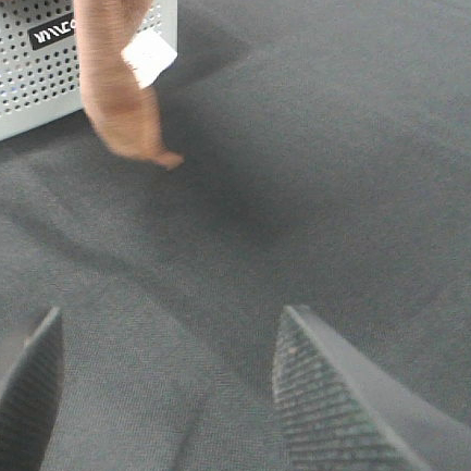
Query: Sideways, where's the label at x=61, y=28 compared to the fingertips? A rough figure will do.
Result: 79 mm to the left
Query: How far should I advance the hand so its fingertips are level with the label at x=61, y=28? A rough figure will do.
Result: 362 mm
Query: camera image wise should i go up or down to be aiming at the label at x=61, y=28
Result: up
